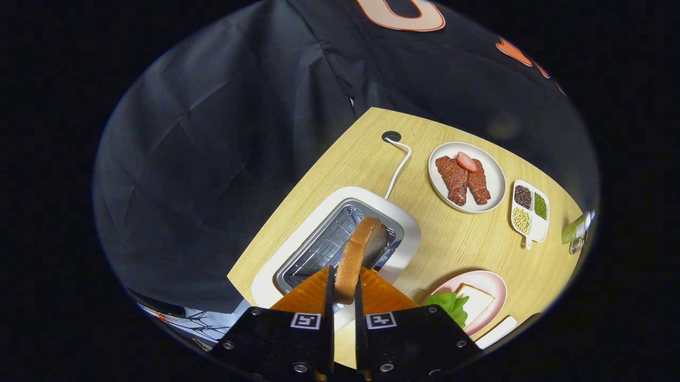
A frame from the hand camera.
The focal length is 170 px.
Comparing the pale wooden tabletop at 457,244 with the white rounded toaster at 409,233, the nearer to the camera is the white rounded toaster.
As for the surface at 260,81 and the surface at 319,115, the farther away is the surface at 319,115.
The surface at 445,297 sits 0.20 meters from the camera.
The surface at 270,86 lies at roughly 0.59 meters from the camera.
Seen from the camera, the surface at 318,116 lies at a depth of 0.82 meters.
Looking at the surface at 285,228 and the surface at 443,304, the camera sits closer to the surface at 443,304.
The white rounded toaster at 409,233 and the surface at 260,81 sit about 0.86 meters from each other.
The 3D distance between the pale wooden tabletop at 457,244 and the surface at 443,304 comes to 0.14 meters.
